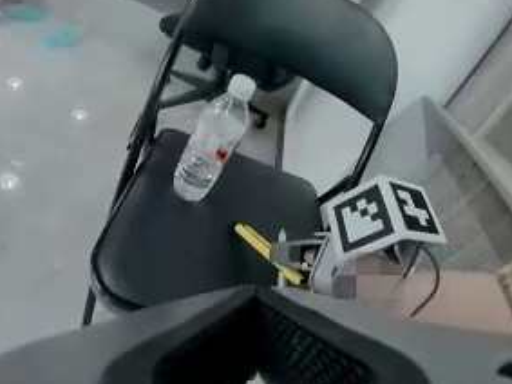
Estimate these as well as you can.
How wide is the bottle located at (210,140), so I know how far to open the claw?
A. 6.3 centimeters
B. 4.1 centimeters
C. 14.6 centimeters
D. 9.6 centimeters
A

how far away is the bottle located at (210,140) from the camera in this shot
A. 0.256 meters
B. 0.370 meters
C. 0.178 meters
B

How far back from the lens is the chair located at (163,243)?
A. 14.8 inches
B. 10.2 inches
A

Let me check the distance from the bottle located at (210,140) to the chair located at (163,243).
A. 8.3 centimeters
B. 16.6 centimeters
B

